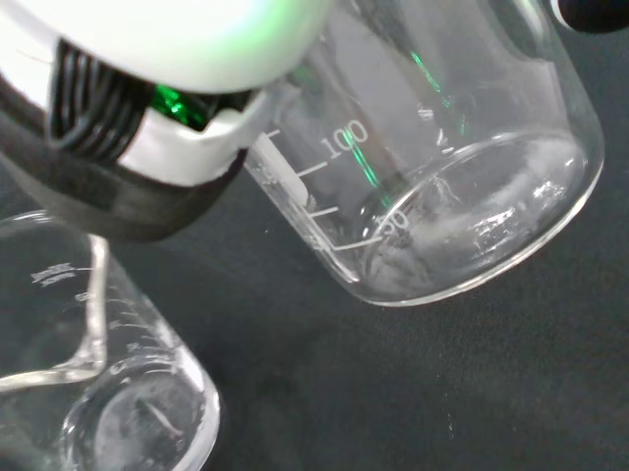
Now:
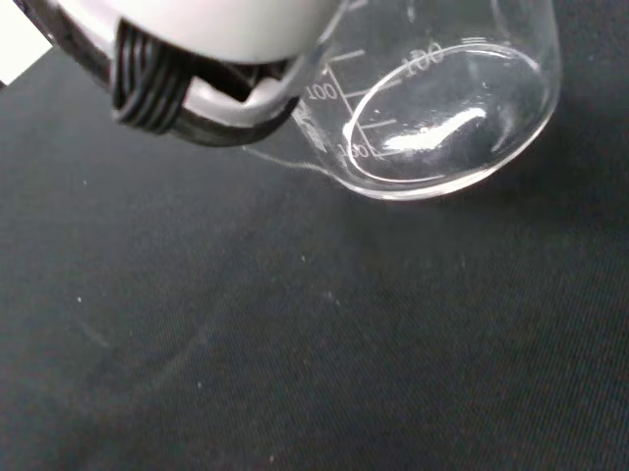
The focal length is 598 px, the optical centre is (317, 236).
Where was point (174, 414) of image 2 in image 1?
[367, 315]
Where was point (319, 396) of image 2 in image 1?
[465, 324]
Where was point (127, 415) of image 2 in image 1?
[331, 310]
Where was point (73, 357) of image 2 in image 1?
[275, 265]
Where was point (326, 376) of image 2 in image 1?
[469, 314]
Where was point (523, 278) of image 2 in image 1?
[585, 287]
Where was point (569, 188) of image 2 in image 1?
[615, 244]
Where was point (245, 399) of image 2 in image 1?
[416, 316]
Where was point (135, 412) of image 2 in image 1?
[337, 309]
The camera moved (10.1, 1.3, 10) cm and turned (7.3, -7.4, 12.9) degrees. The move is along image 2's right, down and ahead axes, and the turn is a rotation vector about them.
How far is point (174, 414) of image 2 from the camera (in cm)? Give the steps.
Same point in image 1: (367, 315)
Lens distortion: small
Corrected for the turn = (367, 315) rotated by (-7.3, 7.4, -12.9) degrees = (474, 373)
Disparity in x = 474 − 174 = 300 px
Pixels from centre = 474 − 317 = 157 px
Depth = (focal length × move right − pixels from centre × move ahead) ÷ disparity = (598 × 10.1 − 157 × 10) ÷ 300 = (6039.8 − 1570) ÷ 300 = 4469.8 ÷ 300 = 14.9 cm
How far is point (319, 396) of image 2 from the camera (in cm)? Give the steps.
Same point in image 1: (465, 324)
Lens distortion: small
Corrected for the turn = (465, 324) rotated by (-7.3, 7.4, -12.9) degrees = (581, 362)
Disparity in x = 581 − 319 = 262 px
Pixels from centre = 581 − 317 = 264 px
Depth = (focal length × move right − pixels from centre × move ahead) ÷ disparity = (598 × 10.1 − 264 × 10) ÷ 262 = (6039.8 − 2640) ÷ 262 = 3399.8 ÷ 262 = 13.0 cm
